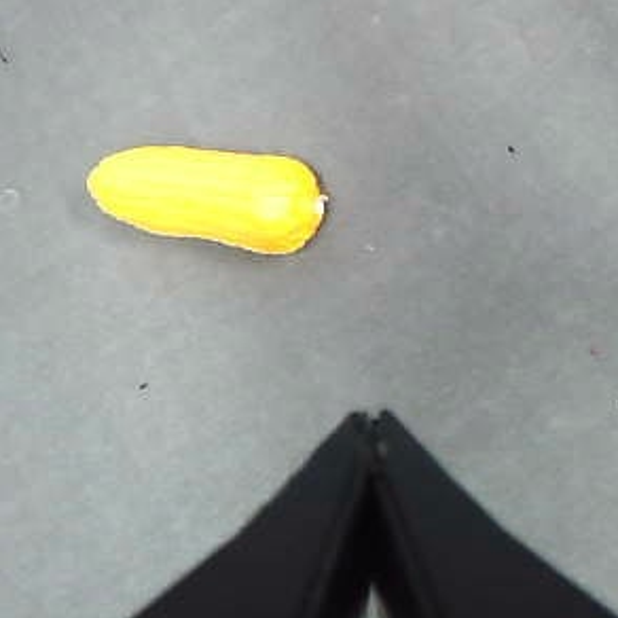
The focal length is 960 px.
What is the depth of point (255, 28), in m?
0.545
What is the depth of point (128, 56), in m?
0.563
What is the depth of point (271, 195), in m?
0.453
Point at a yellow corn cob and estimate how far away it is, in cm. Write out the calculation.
Pixel: (242, 200)
Opposite edges: (202, 237), (209, 150)
Apparent size = sqrt((209 - 202)**2 + (237 - 150)**2) = 87 px
Real size ~ 4.3 cm
Distance from the camera = focal length * real size / apparent size = 960 * 4.3 / 87 = 47.4 cm
